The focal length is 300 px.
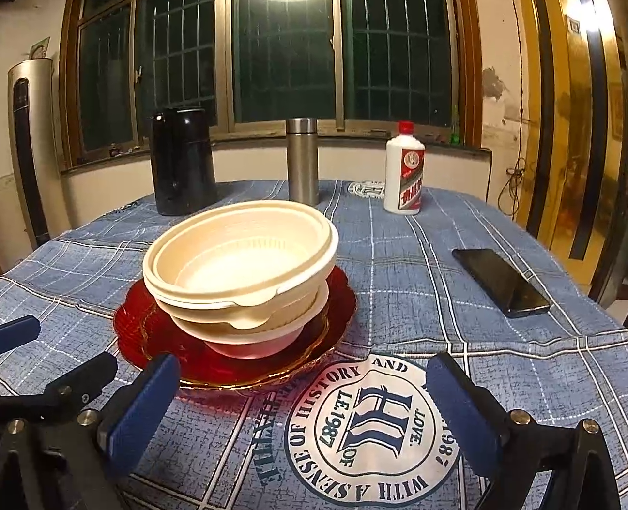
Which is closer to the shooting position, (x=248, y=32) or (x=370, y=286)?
(x=370, y=286)

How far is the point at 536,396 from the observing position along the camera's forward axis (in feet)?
0.550

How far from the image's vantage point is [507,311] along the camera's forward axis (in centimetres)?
27.3

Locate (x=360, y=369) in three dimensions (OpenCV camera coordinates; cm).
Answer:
(3.7, 8.7, 21.4)

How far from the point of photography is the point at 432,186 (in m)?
1.408

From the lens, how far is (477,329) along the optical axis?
251 millimetres

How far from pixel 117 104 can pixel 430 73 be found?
1963mm

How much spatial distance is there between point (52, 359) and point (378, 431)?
30.5cm

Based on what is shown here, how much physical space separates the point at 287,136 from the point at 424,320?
0.473m

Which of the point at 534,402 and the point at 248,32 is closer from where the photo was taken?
the point at 534,402

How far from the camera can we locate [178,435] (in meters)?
0.160

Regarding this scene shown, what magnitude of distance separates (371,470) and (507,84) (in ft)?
5.543

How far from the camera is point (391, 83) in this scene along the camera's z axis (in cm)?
140.8

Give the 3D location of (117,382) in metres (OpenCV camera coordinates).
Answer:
(-0.164, 0.105, 0.193)

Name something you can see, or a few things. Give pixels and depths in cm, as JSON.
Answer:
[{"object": "dark phone", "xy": [499, 281], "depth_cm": 32.4}, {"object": "steel flask", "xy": [302, 160], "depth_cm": 59.4}, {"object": "round printed crest", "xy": [371, 428], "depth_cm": 16.2}, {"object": "black jug", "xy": [182, 160], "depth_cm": 56.5}, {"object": "red cap", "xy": [406, 128], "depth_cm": 52.7}]

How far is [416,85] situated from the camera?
1.383 meters

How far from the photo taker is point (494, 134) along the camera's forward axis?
4.054ft

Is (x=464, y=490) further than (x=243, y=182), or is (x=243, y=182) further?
(x=243, y=182)
